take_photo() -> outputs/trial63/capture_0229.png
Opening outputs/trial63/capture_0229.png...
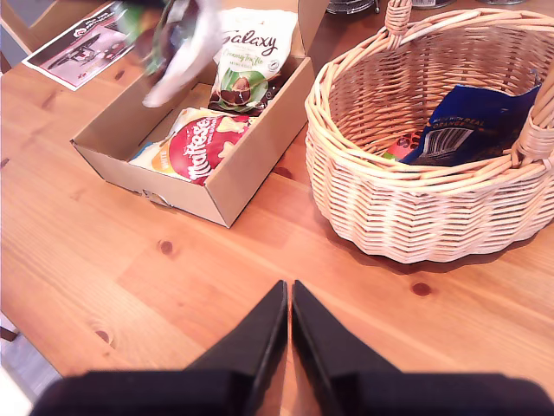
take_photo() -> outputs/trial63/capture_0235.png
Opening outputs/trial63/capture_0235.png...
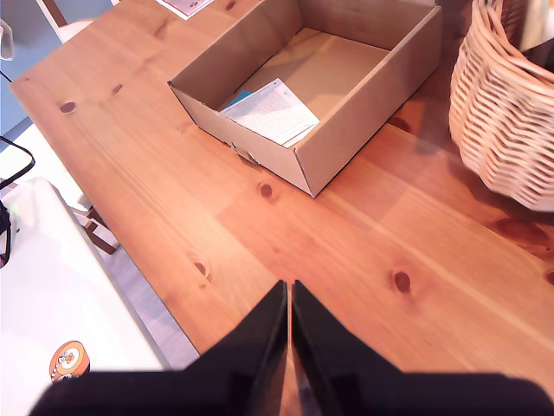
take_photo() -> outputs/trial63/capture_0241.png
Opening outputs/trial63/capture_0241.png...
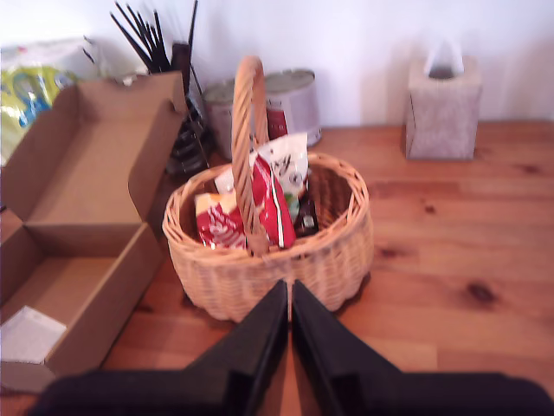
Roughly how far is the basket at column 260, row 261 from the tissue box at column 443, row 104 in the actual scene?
38.0 cm
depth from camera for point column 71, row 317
48.2 cm
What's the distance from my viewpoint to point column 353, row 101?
72.6 cm
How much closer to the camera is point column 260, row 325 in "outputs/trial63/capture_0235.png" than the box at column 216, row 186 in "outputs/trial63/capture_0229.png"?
25.5 cm
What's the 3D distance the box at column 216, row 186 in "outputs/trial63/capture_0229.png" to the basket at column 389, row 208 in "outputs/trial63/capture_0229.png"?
16.1 cm
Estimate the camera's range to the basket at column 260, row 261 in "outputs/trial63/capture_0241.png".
33.4 cm
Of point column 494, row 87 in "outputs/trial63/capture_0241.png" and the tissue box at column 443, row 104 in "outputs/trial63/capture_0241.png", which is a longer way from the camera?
Point column 494, row 87 in "outputs/trial63/capture_0241.png"
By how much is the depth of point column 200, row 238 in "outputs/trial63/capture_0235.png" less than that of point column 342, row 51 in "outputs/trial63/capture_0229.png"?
15.5 cm
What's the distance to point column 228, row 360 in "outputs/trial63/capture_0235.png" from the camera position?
8.1 cm
